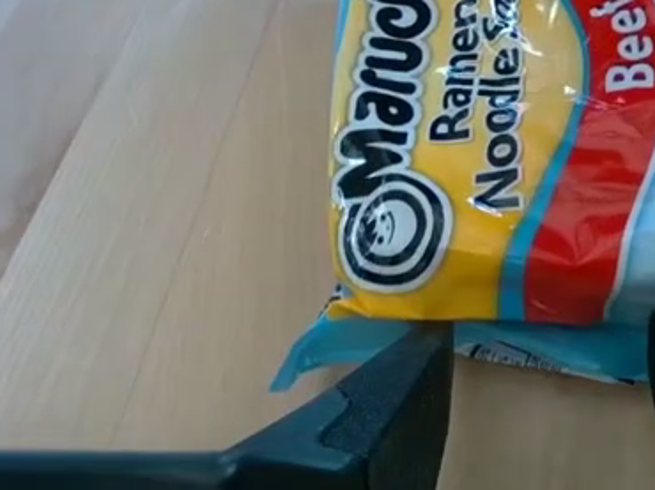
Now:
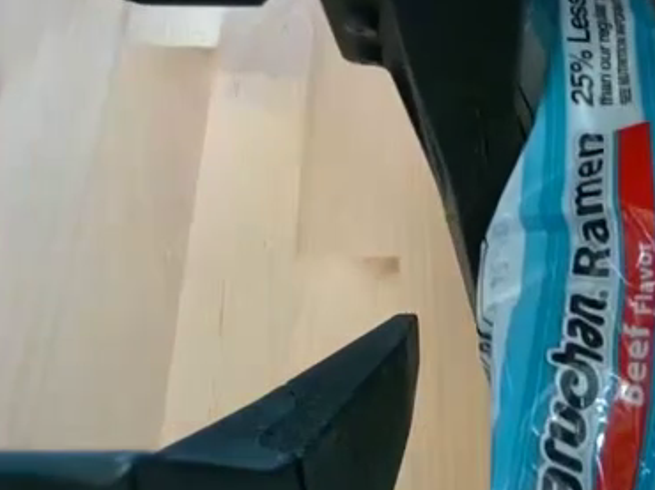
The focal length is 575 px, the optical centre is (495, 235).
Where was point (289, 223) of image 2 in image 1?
hidden
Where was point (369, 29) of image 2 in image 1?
moved
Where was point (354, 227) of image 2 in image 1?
out of view
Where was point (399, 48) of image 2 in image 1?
moved
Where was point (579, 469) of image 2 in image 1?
moved
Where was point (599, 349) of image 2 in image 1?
moved
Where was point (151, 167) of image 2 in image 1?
[297, 199]
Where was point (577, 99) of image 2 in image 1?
out of view
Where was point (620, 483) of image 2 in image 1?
moved
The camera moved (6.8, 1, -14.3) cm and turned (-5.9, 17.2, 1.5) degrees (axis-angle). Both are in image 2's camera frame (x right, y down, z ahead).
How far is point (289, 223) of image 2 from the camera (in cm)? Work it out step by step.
In image 1: hidden, so can't triangulate
Depth ≈ 27.1 cm
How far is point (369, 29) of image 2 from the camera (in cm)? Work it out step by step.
In image 1: it moved, so can't triangulate
Depth ≈ 10.5 cm
